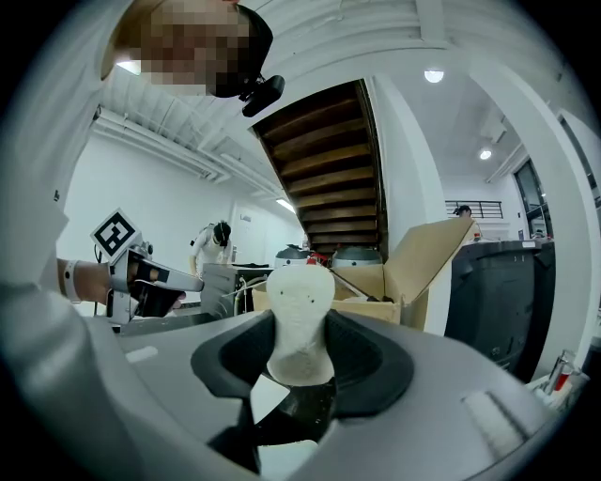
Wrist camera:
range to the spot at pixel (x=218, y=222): 242 centimeters.
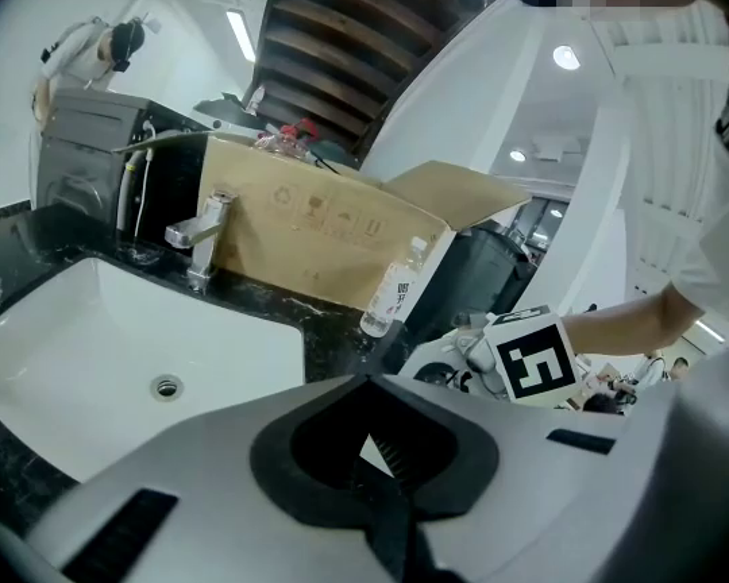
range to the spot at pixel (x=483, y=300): 105 centimeters.
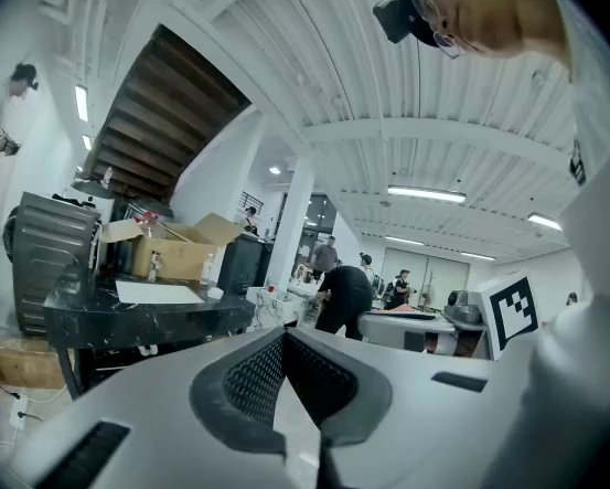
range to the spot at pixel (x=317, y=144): 227 centimeters.
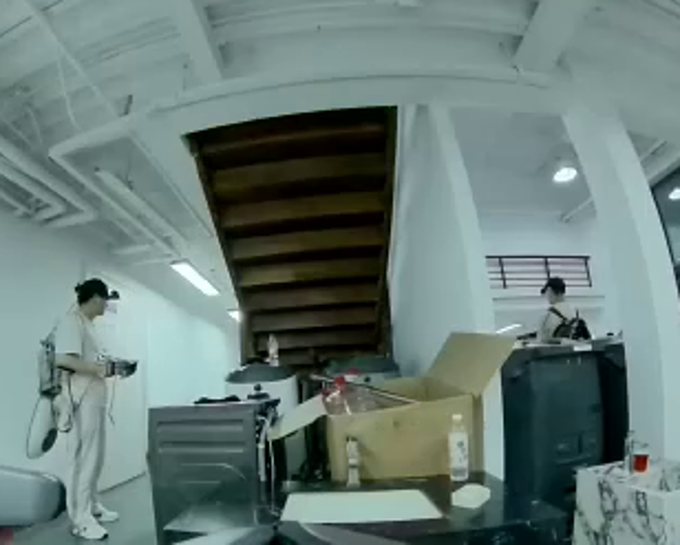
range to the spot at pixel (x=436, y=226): 198 centimeters.
